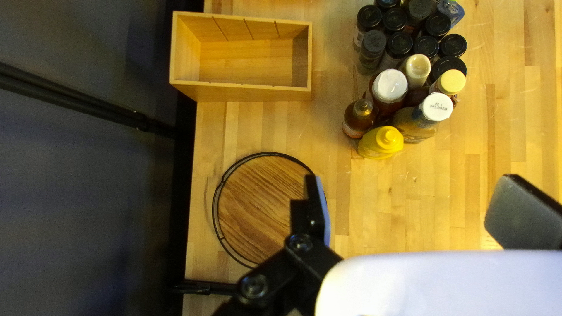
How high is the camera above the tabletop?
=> The camera is at 66.8 centimeters.
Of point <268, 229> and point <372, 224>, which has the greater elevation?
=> It's point <268, 229>.
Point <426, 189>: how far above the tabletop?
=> Its height is 0.0 centimeters.
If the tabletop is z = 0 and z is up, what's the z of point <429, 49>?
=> Its height is 11.0 centimeters.
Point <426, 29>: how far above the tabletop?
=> Its height is 10.9 centimeters.
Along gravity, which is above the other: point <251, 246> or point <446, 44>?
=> Point <446, 44> is higher.
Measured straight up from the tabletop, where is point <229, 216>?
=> Its height is 2.5 centimeters.
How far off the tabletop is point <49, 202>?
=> Its height is 20.1 centimeters.
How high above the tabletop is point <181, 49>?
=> Its height is 10.0 centimeters.
